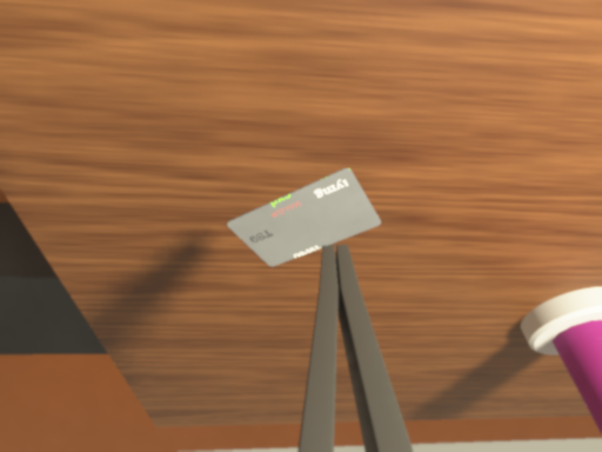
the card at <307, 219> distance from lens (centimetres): 23.6
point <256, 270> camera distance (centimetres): 27.4
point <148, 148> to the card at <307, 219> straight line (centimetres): 10.0
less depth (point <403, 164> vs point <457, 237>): point <403, 164>
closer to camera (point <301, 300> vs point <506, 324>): point <301, 300>
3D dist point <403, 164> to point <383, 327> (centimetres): 19.0
